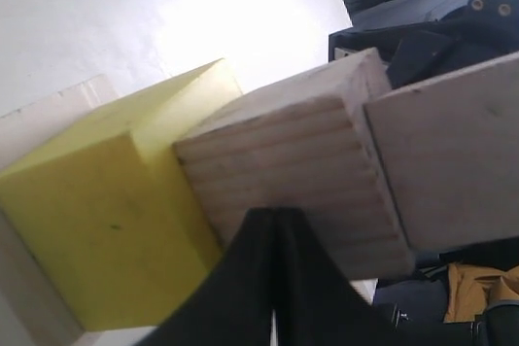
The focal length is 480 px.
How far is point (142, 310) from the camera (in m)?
0.146
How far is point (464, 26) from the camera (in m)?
0.216
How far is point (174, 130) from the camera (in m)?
0.130
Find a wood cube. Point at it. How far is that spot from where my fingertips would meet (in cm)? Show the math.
Where the fingertips would meet: pixel (281, 243), depth ≈ 12.0 cm
Wood cube: pixel (473, 140), depth ≈ 10.4 cm
Forward = object depth − fingertip depth = 10.4 − 12.0 = -1.6 cm
Right of the fingertips ≈ 4.1 cm
Down from the fingertips ≈ -2.7 cm
Straight-line distance = √(forward² + right² + down²) = √((-1.6)² + 4.1² + (-2.7)²) = 5.2 cm
